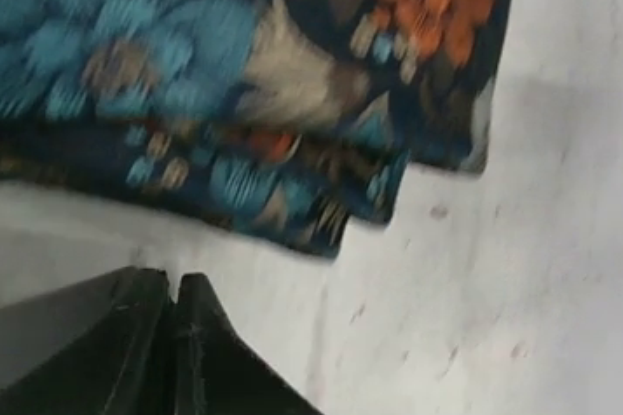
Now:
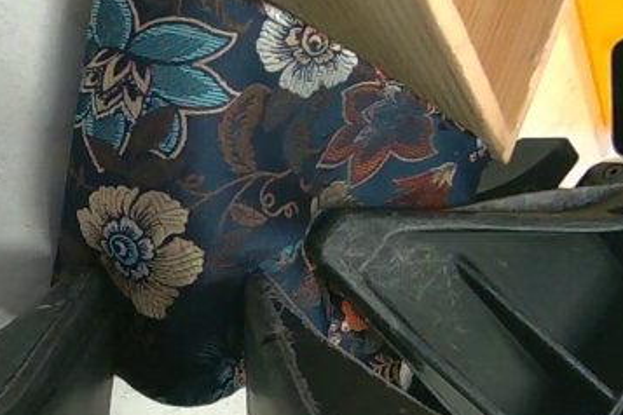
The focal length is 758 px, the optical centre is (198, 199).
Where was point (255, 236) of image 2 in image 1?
moved
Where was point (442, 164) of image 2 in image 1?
moved
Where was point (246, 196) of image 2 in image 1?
moved
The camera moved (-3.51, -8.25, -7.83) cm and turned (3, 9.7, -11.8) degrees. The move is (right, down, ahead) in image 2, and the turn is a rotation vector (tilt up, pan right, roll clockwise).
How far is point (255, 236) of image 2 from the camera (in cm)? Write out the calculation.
Same point in image 1: it moved, so can't triangulate
Estimated depth ≈ 14.4 cm
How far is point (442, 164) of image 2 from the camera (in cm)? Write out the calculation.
Same point in image 1: it moved, so can't triangulate
Estimated depth ≈ 17.5 cm
